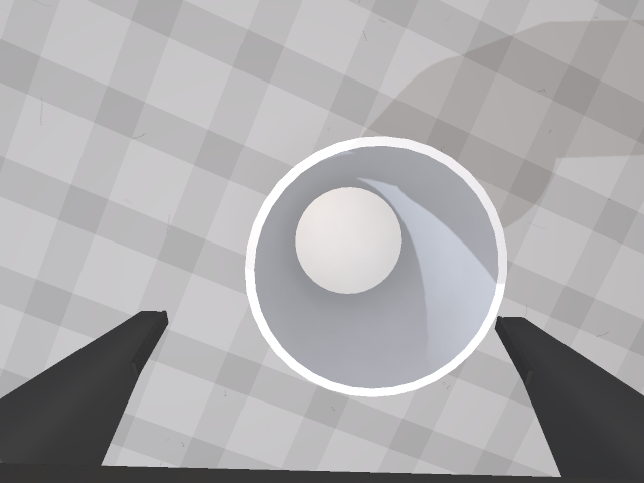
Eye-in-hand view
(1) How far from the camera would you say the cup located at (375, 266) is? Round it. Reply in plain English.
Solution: The depth is 22 centimetres.
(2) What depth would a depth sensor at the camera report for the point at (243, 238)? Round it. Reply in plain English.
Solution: Estimated at 22 centimetres.
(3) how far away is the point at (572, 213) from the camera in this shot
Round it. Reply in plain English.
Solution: It's roughly 23 centimetres from the lens.
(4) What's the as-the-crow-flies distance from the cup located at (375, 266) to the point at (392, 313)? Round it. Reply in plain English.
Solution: Close to 4 centimetres.
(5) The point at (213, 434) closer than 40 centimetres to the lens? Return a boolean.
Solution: True
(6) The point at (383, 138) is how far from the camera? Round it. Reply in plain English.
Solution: 14 centimetres or so.
